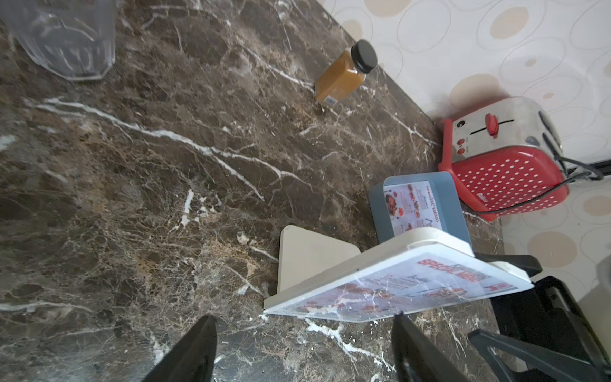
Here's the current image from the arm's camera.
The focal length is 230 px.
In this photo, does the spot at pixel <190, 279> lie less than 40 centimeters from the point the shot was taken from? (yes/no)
yes

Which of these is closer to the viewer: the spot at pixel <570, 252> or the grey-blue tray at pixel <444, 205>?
the grey-blue tray at pixel <444, 205>

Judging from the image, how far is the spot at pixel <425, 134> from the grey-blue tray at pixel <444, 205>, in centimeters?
approximately 18.0 centimeters

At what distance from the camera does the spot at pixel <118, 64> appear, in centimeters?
approximately 25.4 centimeters

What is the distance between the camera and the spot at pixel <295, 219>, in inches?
approximately 13.1 inches

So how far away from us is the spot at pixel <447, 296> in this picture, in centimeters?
approximately 23.5 centimeters

